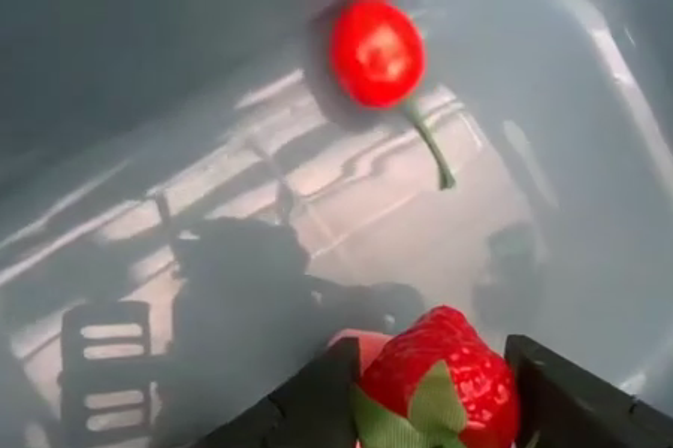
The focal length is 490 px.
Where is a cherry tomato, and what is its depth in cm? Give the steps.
Position in the image: (376, 38)
Edge pixels: (331, 53), (423, 53)
Size in pixels = 423 − 331 = 92 px
True size ≈ 2.4 cm
Depth = focal length × true size ÷ size in pixels = 490 × 2.4 ÷ 92 = 12.8 cm
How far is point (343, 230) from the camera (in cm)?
13.3
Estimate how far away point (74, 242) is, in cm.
11.2
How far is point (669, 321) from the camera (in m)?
0.171
